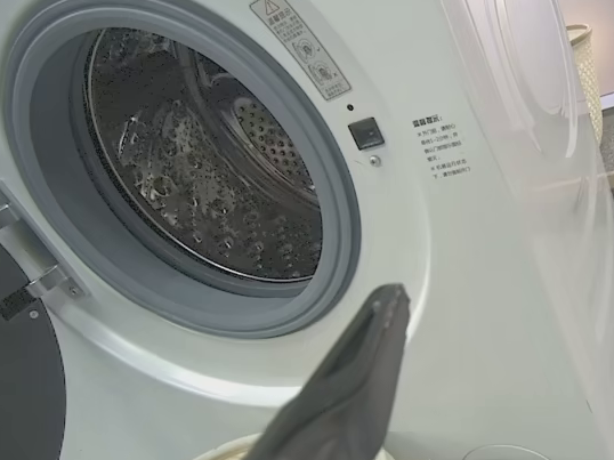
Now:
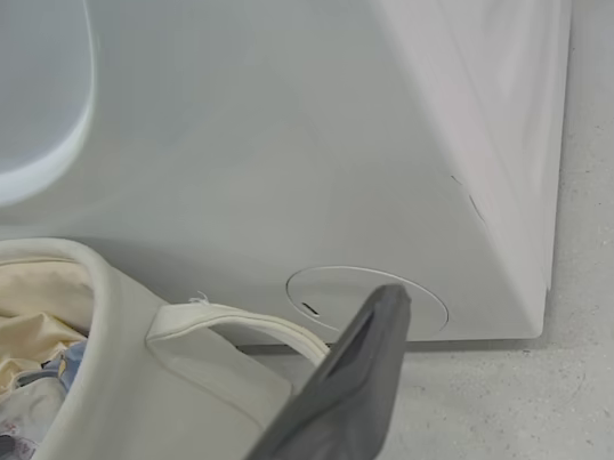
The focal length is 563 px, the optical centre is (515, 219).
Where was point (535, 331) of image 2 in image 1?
out of view
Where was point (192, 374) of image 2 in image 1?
out of view
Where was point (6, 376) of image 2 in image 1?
out of view
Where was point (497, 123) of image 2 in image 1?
[597, 356]
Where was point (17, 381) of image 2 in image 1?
out of view
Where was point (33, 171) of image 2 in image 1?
hidden
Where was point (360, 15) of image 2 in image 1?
[548, 306]
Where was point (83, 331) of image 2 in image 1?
out of view
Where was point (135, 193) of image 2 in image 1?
[399, 393]
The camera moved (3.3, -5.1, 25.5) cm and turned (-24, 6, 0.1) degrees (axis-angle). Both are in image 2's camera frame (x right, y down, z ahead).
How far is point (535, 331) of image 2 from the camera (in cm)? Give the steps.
Same point in image 1: out of view, so can't triangulate
Depth by eye: about 39.5 cm
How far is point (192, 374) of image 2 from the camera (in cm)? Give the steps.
Same point in image 1: out of view, so can't triangulate
Depth by eye: about 33.5 cm
